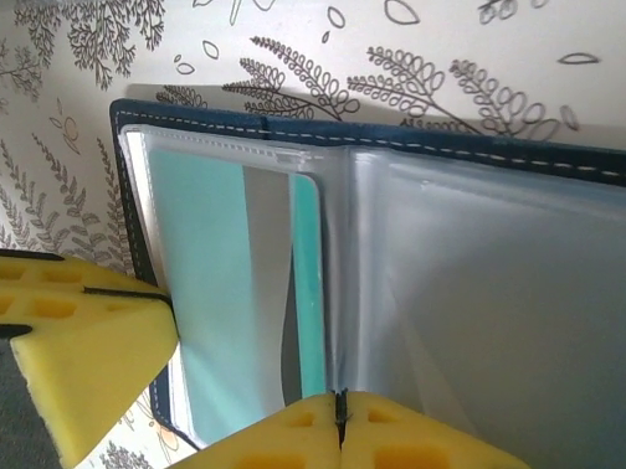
The point at [477, 153] appears at a camera distance of 76 mm.
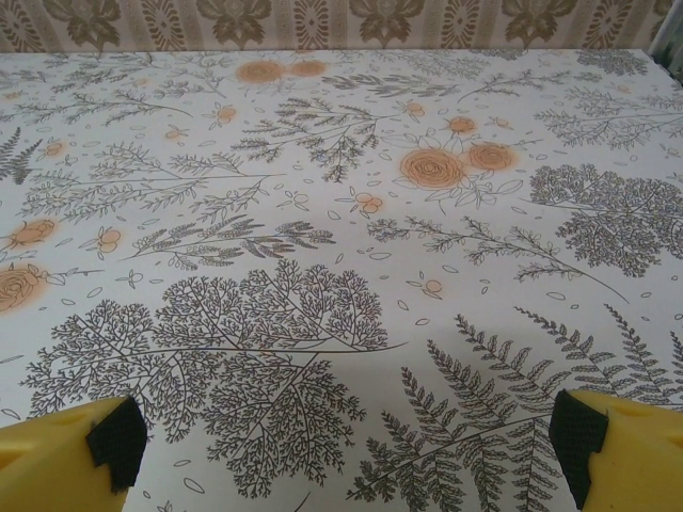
The point at [195, 413] appears at a camera distance of 165 mm.
